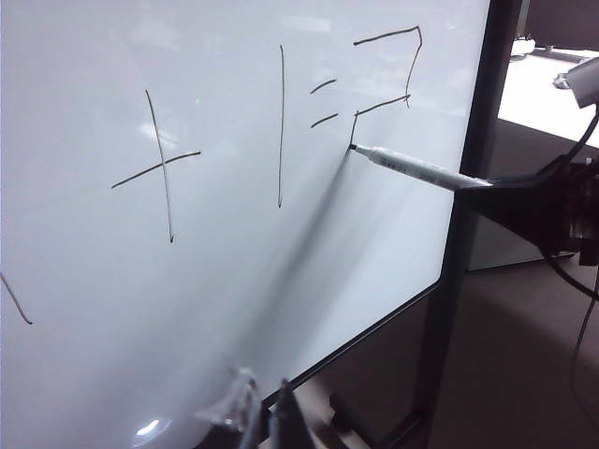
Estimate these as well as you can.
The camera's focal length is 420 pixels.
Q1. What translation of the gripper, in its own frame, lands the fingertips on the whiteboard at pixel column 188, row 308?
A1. left 88 mm, then down 145 mm, then forward 201 mm

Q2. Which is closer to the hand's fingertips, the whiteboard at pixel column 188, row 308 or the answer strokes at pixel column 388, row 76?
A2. the whiteboard

